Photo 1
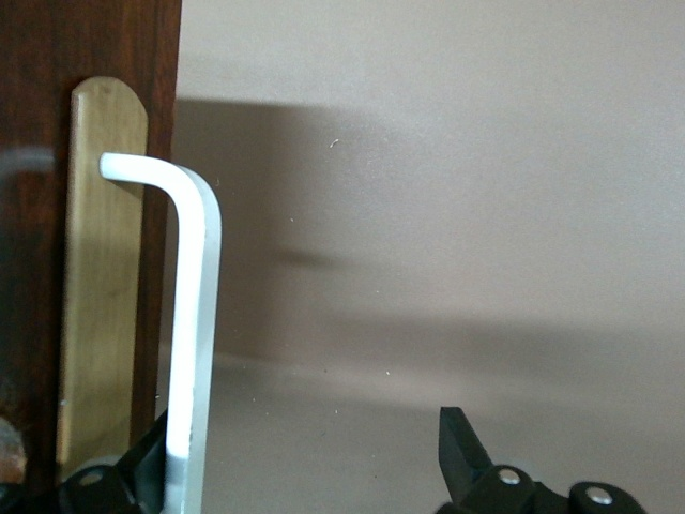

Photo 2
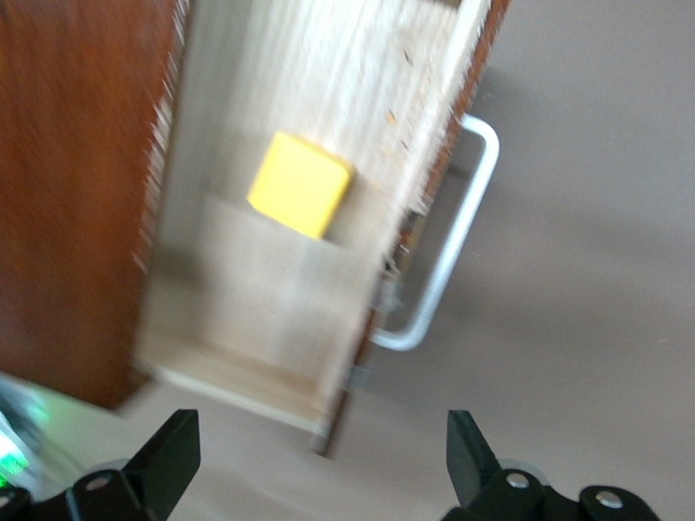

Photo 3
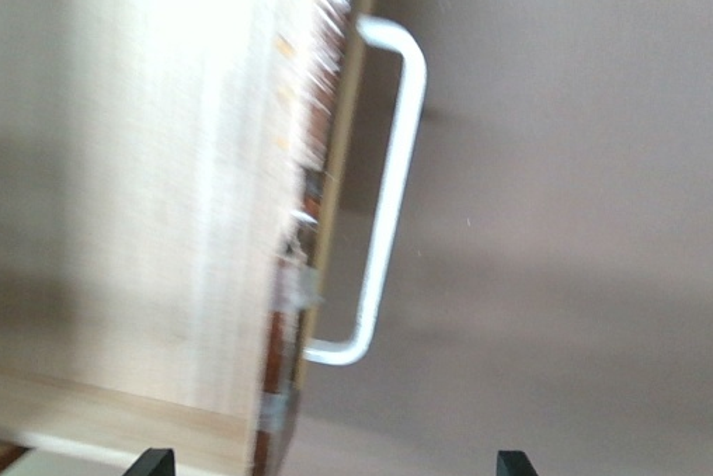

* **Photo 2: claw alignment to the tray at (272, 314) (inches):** 2 left, then 0 up
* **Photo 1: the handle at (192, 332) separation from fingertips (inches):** 3
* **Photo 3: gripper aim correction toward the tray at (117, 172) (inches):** 5 left, then 4 up
